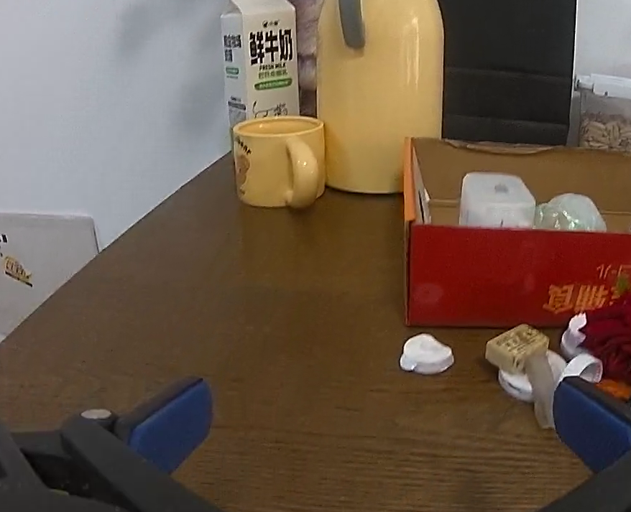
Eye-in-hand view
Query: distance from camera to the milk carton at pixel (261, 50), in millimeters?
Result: 608 mm
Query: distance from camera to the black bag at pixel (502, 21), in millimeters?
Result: 591 mm
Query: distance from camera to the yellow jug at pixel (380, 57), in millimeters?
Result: 509 mm
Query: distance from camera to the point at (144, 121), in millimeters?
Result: 886 mm
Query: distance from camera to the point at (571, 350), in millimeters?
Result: 287 mm
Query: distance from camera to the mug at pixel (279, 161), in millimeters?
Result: 520 mm
